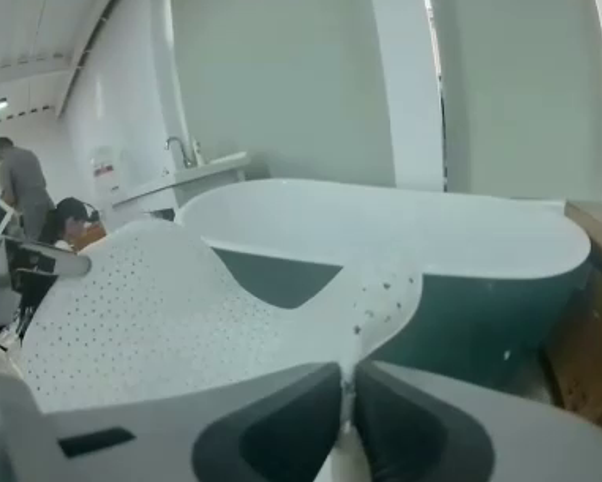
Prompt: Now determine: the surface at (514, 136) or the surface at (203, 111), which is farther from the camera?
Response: The surface at (203, 111)

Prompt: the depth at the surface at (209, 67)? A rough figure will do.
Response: ~1413 millimeters

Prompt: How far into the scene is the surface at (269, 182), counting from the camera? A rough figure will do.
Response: ~1167 millimeters

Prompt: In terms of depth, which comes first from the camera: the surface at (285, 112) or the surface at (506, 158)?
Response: The surface at (506, 158)

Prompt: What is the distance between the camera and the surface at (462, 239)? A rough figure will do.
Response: ~737 millimeters

